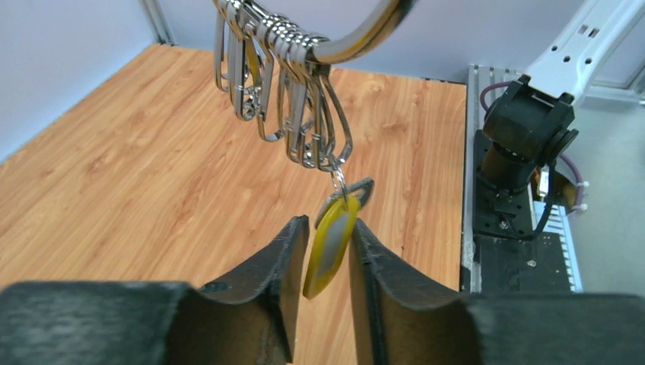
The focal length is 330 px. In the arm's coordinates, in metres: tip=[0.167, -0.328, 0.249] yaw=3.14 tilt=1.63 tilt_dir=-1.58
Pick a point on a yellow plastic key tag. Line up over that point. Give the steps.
Yellow plastic key tag: at (337, 223)
Spot straight below the gripper: (340, 363)
Offset right in the image ≈ 0.005 m
Offset up in the image ≈ -0.012 m, after correcting for the viewing angle (in raw pixels, the point is above the landing spot)
Image right, in the arm's axes = (cos(yaw), sin(yaw)) = (cos(3.14), sin(3.14)) = (-1.000, 0.002)
Image up, in the arm's axes = (-sin(yaw), cos(yaw)) = (-0.002, -1.000)
Move = offset right × image right + offset up × image up = 0.005 × (-1.000, 0.002) + (-0.012) × (-0.002, -1.000) = (-0.005, 0.012) m
Goal = tip + move = (0.167, -0.328) + (-0.005, 0.012) = (0.162, -0.316) m
Distance to move = √((-0.005)² + 0.012²) = 0.013 m
Lined up before moving (within 0.02 m)? 0.013 < 0.02, so yes
